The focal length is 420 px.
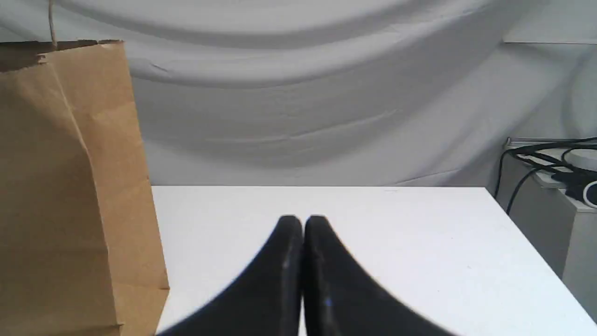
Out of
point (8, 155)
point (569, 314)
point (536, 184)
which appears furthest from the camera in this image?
point (536, 184)

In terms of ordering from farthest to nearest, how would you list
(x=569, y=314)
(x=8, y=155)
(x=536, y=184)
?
(x=536, y=184) > (x=569, y=314) > (x=8, y=155)

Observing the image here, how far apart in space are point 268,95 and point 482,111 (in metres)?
0.609

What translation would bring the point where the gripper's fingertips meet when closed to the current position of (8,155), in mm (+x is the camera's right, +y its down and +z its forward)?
(-177, -23, 135)

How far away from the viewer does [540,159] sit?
1.161 metres

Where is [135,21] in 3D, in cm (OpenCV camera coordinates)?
(-41.6, -30.5, 106.0)

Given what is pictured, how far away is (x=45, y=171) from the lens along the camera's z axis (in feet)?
0.882

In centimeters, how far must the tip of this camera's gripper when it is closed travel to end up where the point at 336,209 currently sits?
51.3

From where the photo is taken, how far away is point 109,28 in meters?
1.068

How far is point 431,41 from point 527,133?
425 millimetres

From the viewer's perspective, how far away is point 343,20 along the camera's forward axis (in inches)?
42.45

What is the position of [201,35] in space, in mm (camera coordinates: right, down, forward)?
(-257, -274, 1076)

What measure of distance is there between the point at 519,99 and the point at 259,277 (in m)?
1.303

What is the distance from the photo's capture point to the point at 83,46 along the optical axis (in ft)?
1.144

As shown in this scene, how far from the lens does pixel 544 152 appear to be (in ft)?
3.897

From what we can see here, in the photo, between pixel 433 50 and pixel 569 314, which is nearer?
pixel 569 314

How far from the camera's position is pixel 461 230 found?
1.875ft

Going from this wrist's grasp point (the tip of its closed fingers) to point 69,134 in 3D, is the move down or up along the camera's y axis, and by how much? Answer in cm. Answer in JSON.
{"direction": "up", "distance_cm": 3.6}

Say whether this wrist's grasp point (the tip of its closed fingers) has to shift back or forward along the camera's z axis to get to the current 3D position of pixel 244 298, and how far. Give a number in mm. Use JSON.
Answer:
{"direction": "back", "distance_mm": 48}

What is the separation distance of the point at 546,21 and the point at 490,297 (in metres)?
0.953

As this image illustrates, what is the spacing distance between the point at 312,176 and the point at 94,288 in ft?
3.168

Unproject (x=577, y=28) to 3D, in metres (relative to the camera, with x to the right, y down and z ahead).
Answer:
(0.737, -0.312, 1.147)

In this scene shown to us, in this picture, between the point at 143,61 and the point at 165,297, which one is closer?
the point at 165,297

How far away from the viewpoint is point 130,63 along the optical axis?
1.093m

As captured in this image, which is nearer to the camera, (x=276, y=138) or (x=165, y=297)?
(x=165, y=297)

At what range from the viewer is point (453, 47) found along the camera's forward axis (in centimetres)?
113.3

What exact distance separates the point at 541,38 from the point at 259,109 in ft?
2.574
